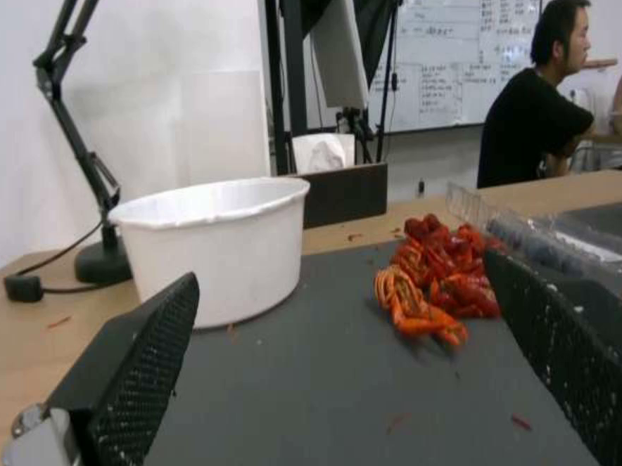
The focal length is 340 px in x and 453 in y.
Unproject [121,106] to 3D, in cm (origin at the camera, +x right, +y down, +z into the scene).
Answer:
(-36.6, -18.3, 66.0)

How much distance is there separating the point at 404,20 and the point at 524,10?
986 mm

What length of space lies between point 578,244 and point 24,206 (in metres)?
0.94

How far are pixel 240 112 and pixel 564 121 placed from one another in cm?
161.6

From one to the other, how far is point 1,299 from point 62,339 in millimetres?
207

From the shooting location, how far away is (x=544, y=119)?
162.2 cm

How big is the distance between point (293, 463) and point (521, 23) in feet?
10.55

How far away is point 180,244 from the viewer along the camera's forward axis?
0.31 metres

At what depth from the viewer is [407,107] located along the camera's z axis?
2.59m

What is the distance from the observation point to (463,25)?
8.400 ft

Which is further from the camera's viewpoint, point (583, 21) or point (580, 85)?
point (580, 85)

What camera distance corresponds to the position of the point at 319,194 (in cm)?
64.6

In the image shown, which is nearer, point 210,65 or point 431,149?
point 210,65

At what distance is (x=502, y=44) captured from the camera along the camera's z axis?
2644 millimetres

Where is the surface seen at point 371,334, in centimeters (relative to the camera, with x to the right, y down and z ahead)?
(5.6, 7.1, 31.7)

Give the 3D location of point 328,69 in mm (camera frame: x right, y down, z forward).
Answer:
(74, -527, 1482)

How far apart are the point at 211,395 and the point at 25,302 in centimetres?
36.9

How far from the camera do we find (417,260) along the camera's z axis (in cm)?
40.3

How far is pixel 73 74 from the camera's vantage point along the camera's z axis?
0.64 meters

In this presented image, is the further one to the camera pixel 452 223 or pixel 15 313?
pixel 452 223

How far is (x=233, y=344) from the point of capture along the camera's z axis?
32.1 centimetres

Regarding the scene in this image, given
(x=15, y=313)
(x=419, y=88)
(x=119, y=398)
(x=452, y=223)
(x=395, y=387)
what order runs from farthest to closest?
(x=419, y=88)
(x=452, y=223)
(x=15, y=313)
(x=395, y=387)
(x=119, y=398)

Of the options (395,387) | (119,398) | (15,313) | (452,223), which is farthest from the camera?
(452,223)
